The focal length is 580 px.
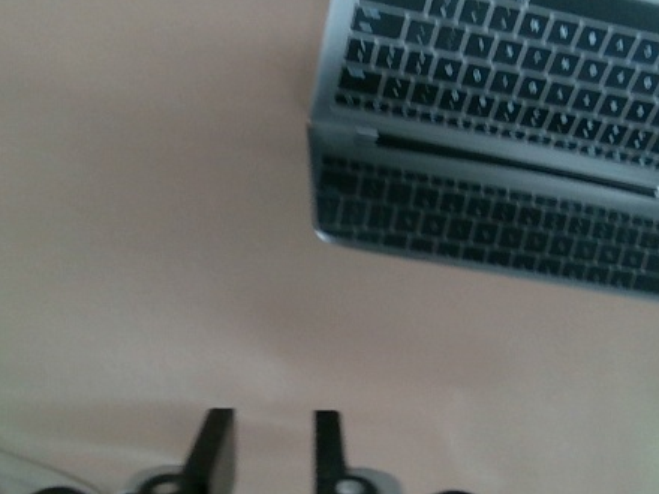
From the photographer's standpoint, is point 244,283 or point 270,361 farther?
point 270,361

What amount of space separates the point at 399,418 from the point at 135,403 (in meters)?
0.240

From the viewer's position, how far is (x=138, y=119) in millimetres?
381

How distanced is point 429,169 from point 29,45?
27.3 cm

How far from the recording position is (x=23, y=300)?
1.509 feet

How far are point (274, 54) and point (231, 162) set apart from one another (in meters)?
0.081

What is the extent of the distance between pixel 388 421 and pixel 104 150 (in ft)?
1.126

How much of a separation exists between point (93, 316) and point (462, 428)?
344 millimetres

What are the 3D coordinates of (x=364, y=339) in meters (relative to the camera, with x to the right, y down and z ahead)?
(0.029, 0.076, 0.488)

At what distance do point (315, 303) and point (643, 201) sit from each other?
0.823 feet

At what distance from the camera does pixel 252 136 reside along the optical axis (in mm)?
390

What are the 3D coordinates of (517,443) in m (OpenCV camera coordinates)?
(0.178, 0.187, 0.562)

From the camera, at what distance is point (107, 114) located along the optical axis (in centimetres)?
37.9

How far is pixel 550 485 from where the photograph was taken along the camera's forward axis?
59.6 centimetres

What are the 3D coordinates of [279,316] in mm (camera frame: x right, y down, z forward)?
(-41, 56, 474)

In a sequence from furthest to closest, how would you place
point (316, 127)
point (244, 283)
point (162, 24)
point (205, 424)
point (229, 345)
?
point (229, 345) → point (244, 283) → point (316, 127) → point (162, 24) → point (205, 424)

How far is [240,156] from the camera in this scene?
39.8cm

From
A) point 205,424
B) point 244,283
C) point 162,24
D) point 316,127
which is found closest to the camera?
point 205,424

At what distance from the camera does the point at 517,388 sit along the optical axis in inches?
20.60

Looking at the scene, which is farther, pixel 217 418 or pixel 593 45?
pixel 593 45

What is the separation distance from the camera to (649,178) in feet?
1.345

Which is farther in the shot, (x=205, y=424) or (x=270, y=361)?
(x=270, y=361)

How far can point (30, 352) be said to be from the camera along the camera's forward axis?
490 millimetres
